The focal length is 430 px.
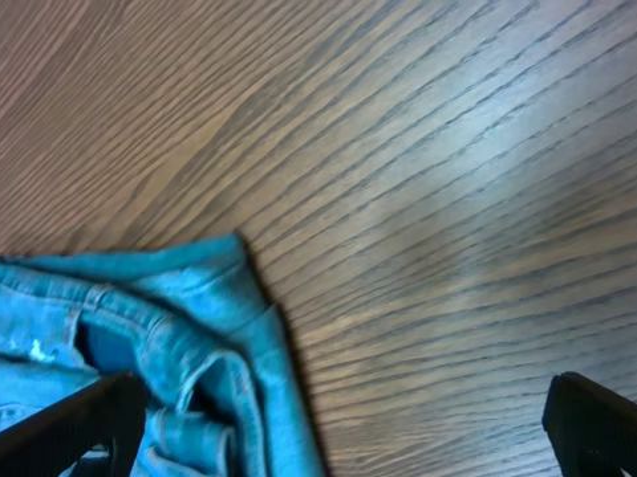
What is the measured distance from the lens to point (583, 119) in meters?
0.15

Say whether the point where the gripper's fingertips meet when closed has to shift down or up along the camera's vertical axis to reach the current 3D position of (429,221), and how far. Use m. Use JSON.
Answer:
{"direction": "up", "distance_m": 0.042}

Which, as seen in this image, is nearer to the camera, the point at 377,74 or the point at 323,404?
the point at 377,74

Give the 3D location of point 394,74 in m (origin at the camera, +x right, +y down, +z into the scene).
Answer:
(0.033, -0.070, 0.182)

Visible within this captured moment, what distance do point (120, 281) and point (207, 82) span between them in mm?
130

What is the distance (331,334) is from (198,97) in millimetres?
142

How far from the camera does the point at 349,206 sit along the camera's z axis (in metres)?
0.20

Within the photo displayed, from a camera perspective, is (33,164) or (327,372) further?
(33,164)

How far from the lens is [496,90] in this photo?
0.17 meters

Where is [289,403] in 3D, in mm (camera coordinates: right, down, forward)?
(-15, 88, 230)

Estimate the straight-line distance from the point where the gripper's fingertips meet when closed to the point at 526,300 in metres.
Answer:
0.12

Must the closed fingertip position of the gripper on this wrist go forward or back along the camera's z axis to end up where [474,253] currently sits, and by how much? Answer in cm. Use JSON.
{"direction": "forward", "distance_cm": 8.6}

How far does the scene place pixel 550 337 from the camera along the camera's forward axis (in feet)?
0.57

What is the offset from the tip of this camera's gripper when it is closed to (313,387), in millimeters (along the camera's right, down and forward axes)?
(-8, 46, 138)

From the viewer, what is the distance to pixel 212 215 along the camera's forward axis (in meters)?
0.24

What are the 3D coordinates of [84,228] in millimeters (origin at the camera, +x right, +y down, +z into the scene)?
(-153, -7, 290)

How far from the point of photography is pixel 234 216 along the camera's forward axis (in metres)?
0.23

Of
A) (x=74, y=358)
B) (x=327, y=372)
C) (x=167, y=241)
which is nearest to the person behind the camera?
(x=327, y=372)

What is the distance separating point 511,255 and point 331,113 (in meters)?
0.10

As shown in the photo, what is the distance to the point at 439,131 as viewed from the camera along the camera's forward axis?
0.18 m

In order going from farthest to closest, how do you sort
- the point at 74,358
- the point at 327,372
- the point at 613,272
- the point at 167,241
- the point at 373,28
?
the point at 74,358 > the point at 167,241 > the point at 327,372 > the point at 373,28 > the point at 613,272

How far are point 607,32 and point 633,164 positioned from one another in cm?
4.8

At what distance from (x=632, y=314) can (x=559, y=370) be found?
37 mm

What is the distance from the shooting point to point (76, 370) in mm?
294

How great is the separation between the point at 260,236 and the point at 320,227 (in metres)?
0.04

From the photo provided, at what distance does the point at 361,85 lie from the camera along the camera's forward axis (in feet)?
0.62

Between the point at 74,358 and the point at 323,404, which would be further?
the point at 74,358
